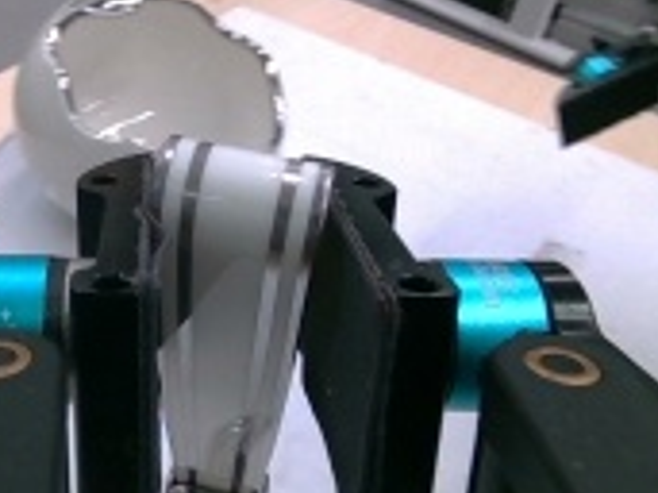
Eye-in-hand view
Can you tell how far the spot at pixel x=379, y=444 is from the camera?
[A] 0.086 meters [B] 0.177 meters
A

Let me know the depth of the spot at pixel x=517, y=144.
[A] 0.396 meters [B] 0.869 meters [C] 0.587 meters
C

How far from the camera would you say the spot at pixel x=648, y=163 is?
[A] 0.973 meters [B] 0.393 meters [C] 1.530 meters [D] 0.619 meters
D

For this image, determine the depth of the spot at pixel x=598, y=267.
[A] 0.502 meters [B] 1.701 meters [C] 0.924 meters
A

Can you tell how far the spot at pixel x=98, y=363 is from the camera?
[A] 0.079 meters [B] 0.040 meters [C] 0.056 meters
A

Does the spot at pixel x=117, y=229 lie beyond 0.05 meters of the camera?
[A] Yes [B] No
A

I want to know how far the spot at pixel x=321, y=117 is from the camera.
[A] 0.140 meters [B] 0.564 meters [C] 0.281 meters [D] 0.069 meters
B

